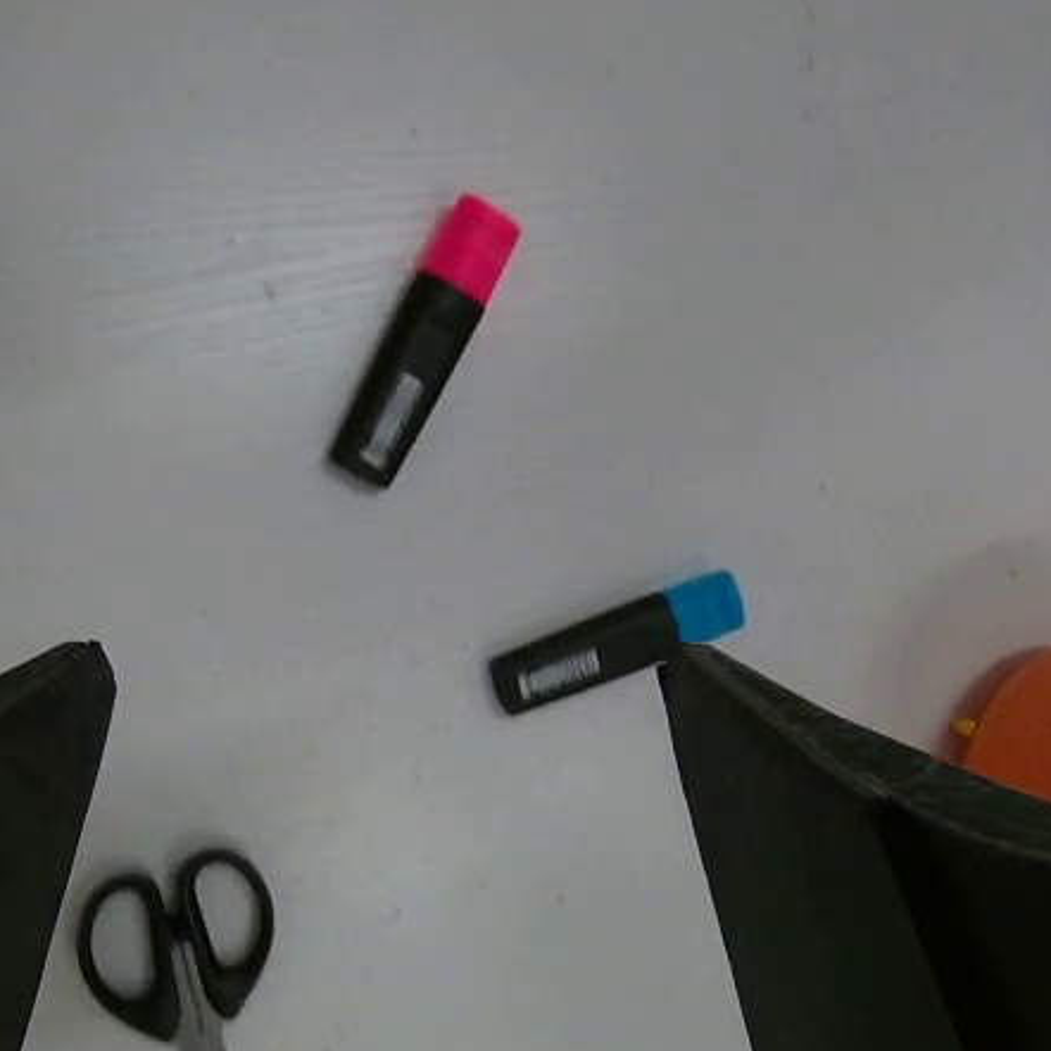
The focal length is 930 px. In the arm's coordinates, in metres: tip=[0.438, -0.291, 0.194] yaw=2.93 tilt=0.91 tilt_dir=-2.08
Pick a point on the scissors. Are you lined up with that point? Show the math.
Scissors: at (186, 1016)
Spot straight below the gripper: (227, 597)
Offset right in the image ≈ -0.016 m
Offset up in the image ≈ -0.143 m
Image right, in the arm's axes = (cos(yaw), sin(yaw)) = (cos(2.93), sin(2.93)) = (-0.978, 0.210)
Image up, in the arm's axes = (-sin(yaw), cos(yaw)) = (-0.210, -0.978)
Move = offset right × image right + offset up × image up = -0.016 × (-0.978, 0.210) + (-0.143) × (-0.210, -0.978) = (0.046, 0.136) m
Target = tip + move = (0.438, -0.291) + (0.046, 0.136) = (0.484, -0.155) m
Distance to move = √(0.046² + 0.136²) = 0.144 m
Lined up (within 0.02 m)? 0.144 ≥ 0.02, so no
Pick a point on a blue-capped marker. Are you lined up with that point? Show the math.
Blue-capped marker: at (636, 636)
Spot straight below the gripper: (227, 597)
Offset right in the image ≈ 0.148 m
Offset up in the image ≈ -0.018 m
Image right, in the arm's axes = (cos(yaw), sin(yaw)) = (cos(2.93), sin(2.93)) = (-0.978, 0.210)
Image up, in the arm's axes = (-sin(yaw), cos(yaw)) = (-0.210, -0.978)
Move = offset right × image right + offset up × image up = 0.148 × (-0.978, 0.210) + (-0.018) × (-0.210, -0.978) = (-0.141, 0.049) m
Target = tip + move = (0.438, -0.291) + (-0.141, 0.049) = (0.297, -0.242) m
Distance to move = √((-0.141)² + 0.049²) = 0.149 m
Lined up (within 0.02 m)? 0.149 ≥ 0.02, so no
